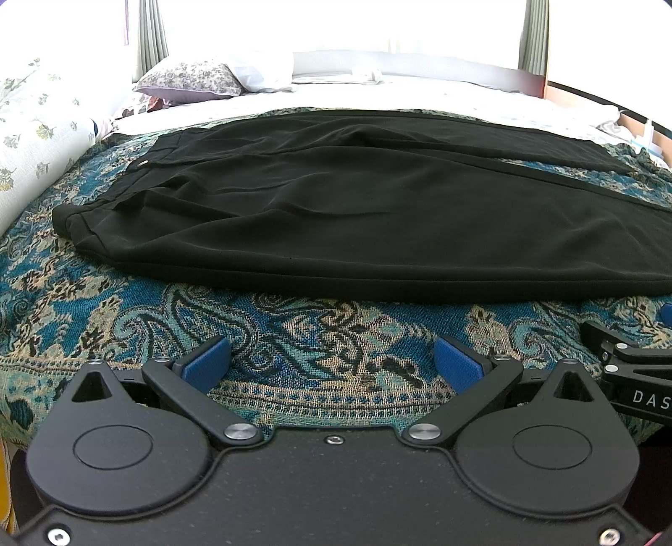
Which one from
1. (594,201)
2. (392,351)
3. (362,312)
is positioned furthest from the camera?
(594,201)

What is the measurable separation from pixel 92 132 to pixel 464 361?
84.9 cm

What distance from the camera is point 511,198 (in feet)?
0.91

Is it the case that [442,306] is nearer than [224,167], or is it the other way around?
[442,306]

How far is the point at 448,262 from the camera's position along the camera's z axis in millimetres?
197

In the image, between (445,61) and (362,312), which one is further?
(445,61)

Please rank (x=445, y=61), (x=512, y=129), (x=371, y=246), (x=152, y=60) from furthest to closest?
(x=445, y=61) > (x=152, y=60) > (x=512, y=129) > (x=371, y=246)

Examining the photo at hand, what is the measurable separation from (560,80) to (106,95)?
243.7 cm

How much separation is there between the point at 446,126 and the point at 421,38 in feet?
4.54

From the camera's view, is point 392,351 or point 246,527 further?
point 392,351

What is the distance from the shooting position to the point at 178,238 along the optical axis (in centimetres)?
18.9

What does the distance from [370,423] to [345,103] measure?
761 mm

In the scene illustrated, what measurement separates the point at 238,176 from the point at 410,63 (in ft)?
5.38

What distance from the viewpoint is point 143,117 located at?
908mm

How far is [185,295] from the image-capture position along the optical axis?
0.576ft

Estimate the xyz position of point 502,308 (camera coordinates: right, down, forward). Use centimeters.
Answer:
(10.1, 2.4, 16.8)

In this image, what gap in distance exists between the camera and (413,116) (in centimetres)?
54.0

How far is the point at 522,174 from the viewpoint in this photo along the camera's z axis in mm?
324

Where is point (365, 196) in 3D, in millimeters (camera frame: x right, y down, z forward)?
(27, -61, 266)

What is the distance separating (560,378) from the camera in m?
0.07

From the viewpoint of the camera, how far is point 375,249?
8.17 inches

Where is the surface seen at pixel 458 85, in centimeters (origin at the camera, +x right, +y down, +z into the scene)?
(61.6, -89.9, 127.9)

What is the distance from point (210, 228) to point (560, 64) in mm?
1949
